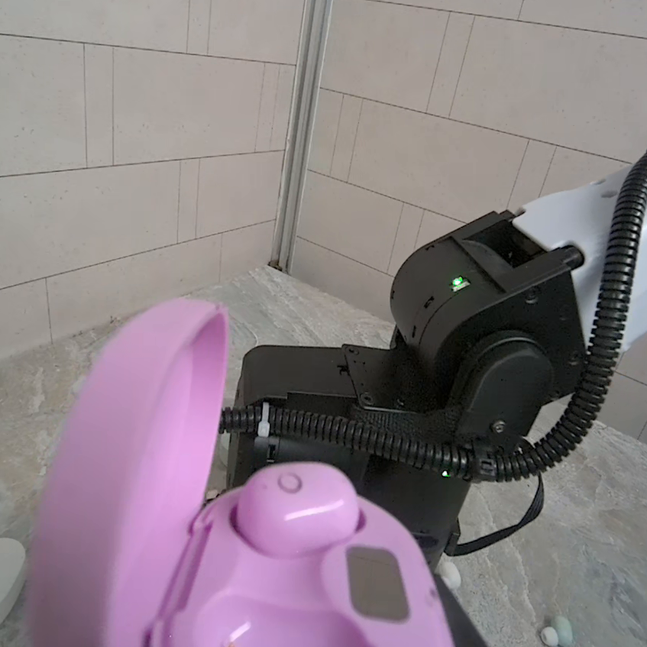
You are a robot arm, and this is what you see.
1. What is the true length of the seated lilac earbud located at (299,512), not its size in pixels?
20 mm
